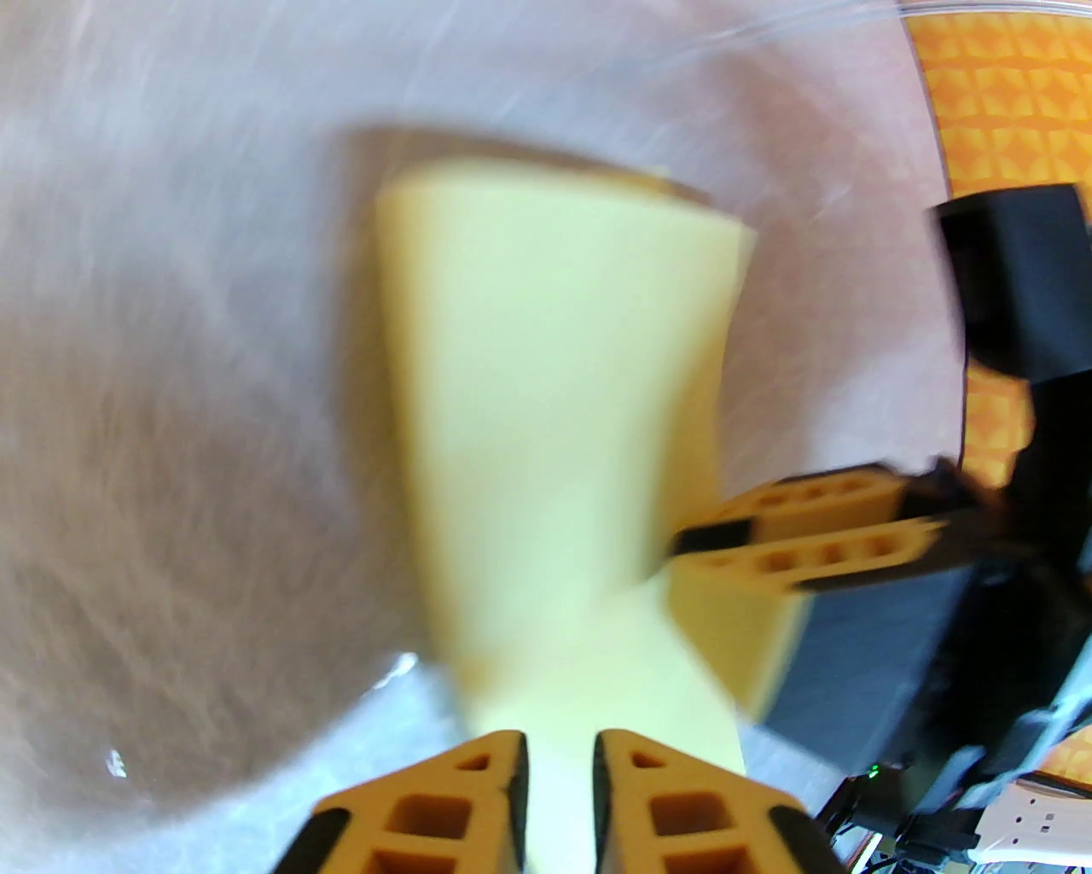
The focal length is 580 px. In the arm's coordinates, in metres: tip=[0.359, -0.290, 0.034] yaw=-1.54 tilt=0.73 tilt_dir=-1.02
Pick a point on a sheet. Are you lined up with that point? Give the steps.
Sheet: pixel (546, 383)
Spot straight below the gripper: (442, 674)
Offset right in the image: about 0.026 m
Offset up in the image: about 0.057 m
Image right, in the arm's axes = (cos(yaw), sin(yaw)) = (cos(-1.54), sin(-1.54)) = (0.031, -1.000)
Image up, in the arm's axes = (-sin(yaw), cos(yaw)) = (1.000, 0.031)
Move = offset right * image right + offset up * image up = 0.026 * (0.031, -1.000) + 0.057 * (1.000, 0.031) = (0.058, -0.024) m
Goal = tip + move = (0.359, -0.290) + (0.058, -0.024) = (0.417, -0.314) m
Distance to move = sqrt(0.058^2 + (-0.024)^2) = 0.063 m
Lined up (within 0.02 m)? 0.063 >= 0.02, so no
